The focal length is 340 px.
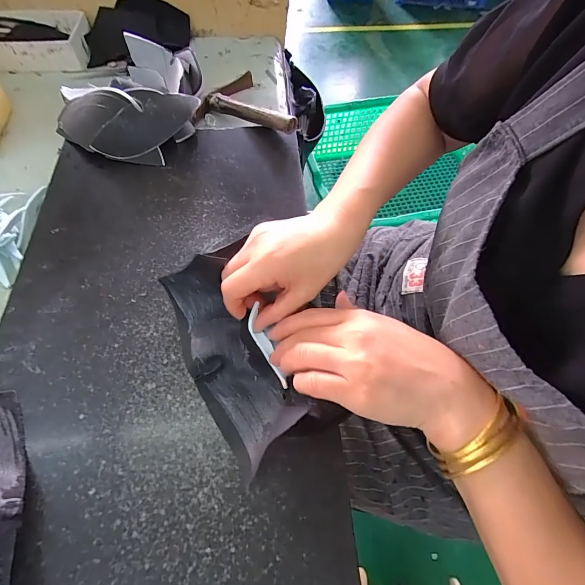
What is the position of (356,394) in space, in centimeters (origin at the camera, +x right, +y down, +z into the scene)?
(3.9, 6.3, 22.4)

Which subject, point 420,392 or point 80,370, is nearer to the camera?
point 420,392

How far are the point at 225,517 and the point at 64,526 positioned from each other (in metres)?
0.112

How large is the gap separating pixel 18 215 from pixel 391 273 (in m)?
0.448

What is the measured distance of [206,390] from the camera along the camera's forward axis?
281 millimetres

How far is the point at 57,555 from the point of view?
231 millimetres

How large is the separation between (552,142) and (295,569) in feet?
1.027

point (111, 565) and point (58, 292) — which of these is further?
point (58, 292)

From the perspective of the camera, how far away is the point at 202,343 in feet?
0.951

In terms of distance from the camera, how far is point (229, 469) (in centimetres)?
26.4

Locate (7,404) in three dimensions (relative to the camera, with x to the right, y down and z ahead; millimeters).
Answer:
(-233, 90, 261)

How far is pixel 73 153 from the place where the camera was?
0.381m

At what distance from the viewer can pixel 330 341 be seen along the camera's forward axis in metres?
0.243

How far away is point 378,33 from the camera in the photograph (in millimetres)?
1923

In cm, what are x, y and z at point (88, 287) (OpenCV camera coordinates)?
(-20.2, -0.6, 31.1)

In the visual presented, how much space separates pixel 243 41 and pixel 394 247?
459 millimetres

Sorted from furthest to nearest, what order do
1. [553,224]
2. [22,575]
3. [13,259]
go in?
[13,259] > [22,575] > [553,224]

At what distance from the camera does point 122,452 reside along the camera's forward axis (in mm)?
260

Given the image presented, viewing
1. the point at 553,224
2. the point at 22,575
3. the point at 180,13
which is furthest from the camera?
the point at 180,13

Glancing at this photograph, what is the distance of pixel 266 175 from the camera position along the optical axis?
15.21 inches

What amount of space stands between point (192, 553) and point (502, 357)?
236mm

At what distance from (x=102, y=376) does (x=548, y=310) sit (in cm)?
32.3

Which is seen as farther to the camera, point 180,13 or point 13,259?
point 180,13
